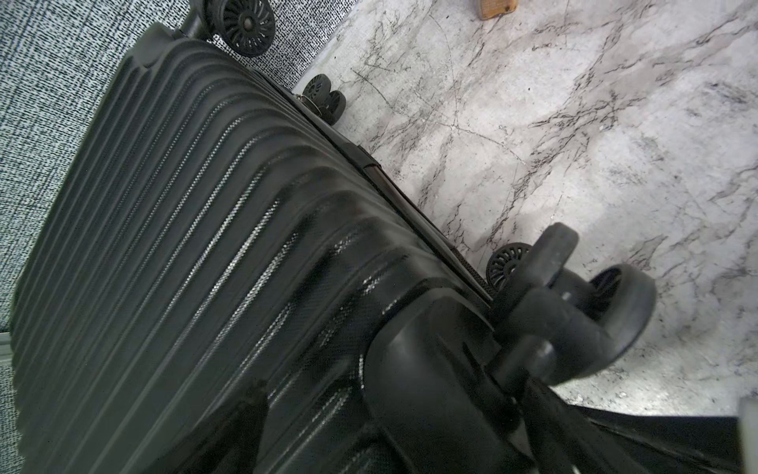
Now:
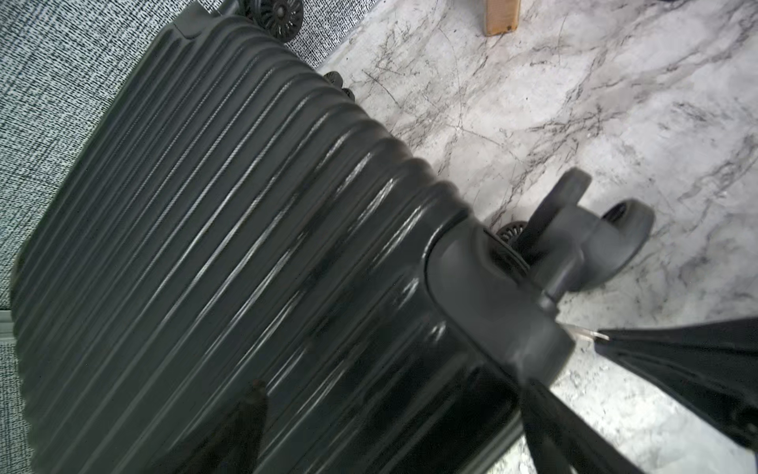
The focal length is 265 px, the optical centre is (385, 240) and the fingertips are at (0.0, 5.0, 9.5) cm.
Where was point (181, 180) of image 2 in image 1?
[141, 224]
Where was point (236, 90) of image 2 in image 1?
[185, 128]
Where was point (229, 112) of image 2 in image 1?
[179, 153]
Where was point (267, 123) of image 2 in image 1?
[212, 168]
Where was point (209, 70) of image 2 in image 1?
[162, 104]
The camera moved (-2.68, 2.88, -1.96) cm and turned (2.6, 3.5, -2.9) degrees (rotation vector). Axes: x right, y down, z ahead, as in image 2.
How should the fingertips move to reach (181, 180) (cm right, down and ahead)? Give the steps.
Match in image 1: (141, 224)
Lens distortion: small
With the camera's turn undone = (141, 224) rotated by (-2.6, -3.5, 2.9) degrees = (111, 222)
Disparity in x = 111 - 181 = -70 px
Pixels from centre = 111 - 385 = -274 px
Depth = (focal length * move right - pixels from centre * move ahead) / disparity = (265 * (-2.68) - (-274) * (-1.96)) / (-70) = (-710.2 - 537.04) / (-70) = -1247.24 / (-70) = 17.8 cm
Right of the camera ~ -13.7 cm
Down from the camera ~ -3.8 cm
From the fingertips = (right, down, depth) - fingertips = (-13.7, -3.8, 17.8) - (0.0, 5.0, 9.5) = (-13.7, -8.8, 8.3) cm
Between the fingers? no
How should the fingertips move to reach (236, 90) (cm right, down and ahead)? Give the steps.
Match in image 1: (185, 128)
Lens distortion: small
With the camera's turn undone = (185, 128) rotated by (-2.6, -3.5, 2.9) degrees = (169, 126)
Disparity in x = 169 - 236 = -67 px
Pixels from centre = 169 - 385 = -216 px
Depth = (focal length * move right - pixels from centre * move ahead) / disparity = (265 * (-2.68) - (-216) * (-1.96)) / (-67) = (-710.2 - 423.36) / (-67) = -1133.56 / (-67) = 16.9 cm
Right of the camera ~ -9.5 cm
Down from the camera ~ -9.0 cm
From the fingertips = (right, down, depth) - fingertips = (-9.5, -9.0, 16.9) - (0.0, 5.0, 9.5) = (-9.5, -14.0, 7.4) cm
Between the fingers? no
